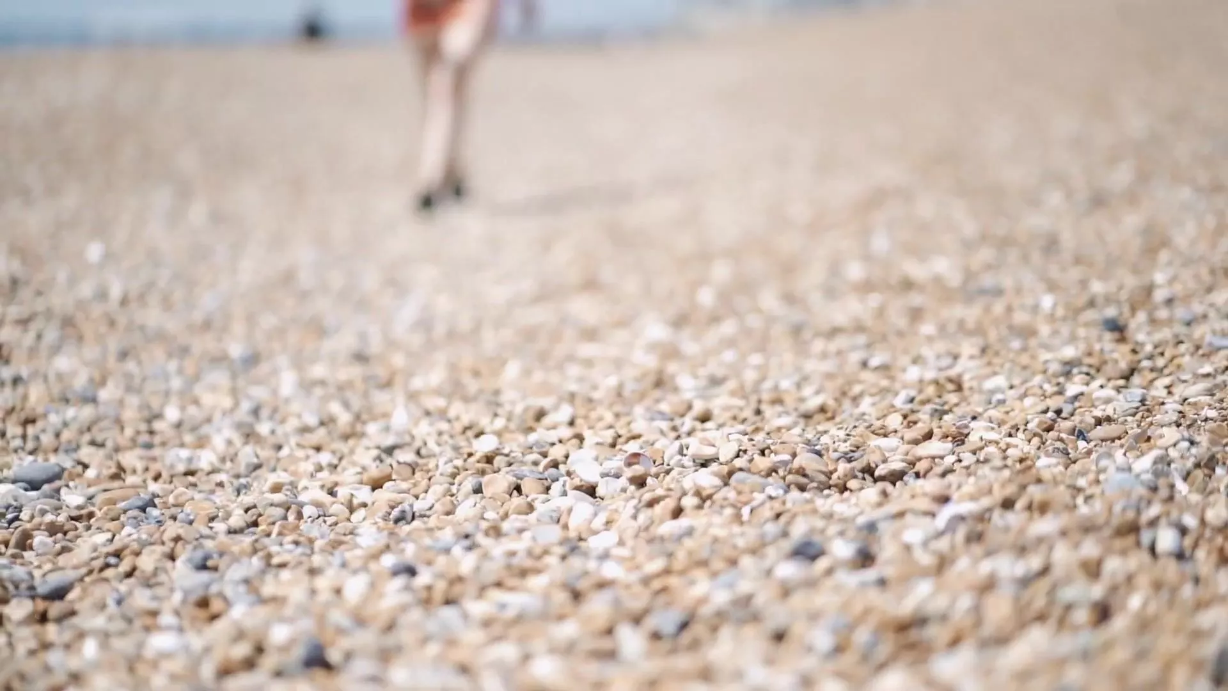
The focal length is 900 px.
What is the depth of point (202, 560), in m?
2.775
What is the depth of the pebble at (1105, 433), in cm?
298.6
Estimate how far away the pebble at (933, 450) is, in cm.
301.2
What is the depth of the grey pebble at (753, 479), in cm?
293.6
